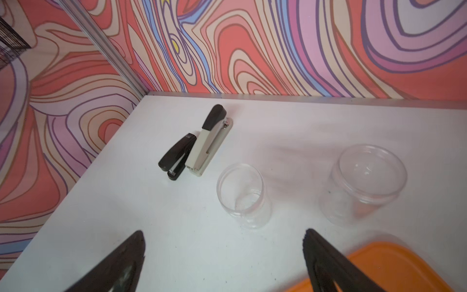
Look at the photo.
Prompt: What's the camera's distance to the beige stapler?
Options: 36.3cm | 72.3cm
Response: 36.3cm

Prompt: Work out how long the beige stapler is.
Options: 4.0cm | 7.6cm | 14.5cm | 2.1cm
Response: 14.5cm

